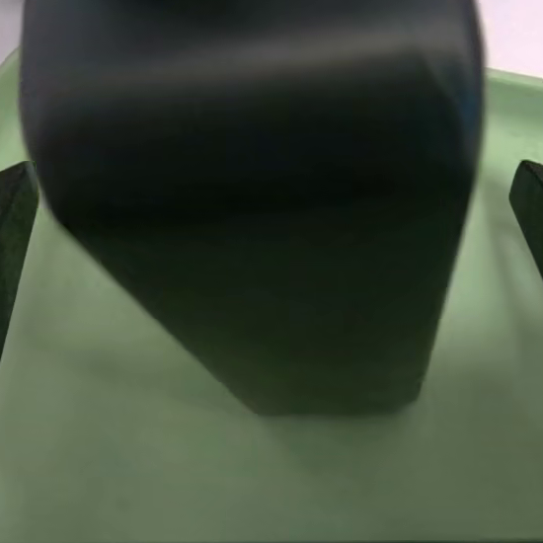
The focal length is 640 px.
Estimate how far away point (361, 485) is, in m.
0.124
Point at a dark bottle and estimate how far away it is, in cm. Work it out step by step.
Location: (252, 171)
Endpoints: (23, 130), (482, 130)
Span in pixels = 482 - 23 = 459 px
Actual span ≈ 3.4 cm
Distance = focal length · actual span / span in pixels = 640 · 3.4 / 459 = 4.7 cm
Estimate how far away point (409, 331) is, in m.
0.080
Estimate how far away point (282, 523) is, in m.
0.123
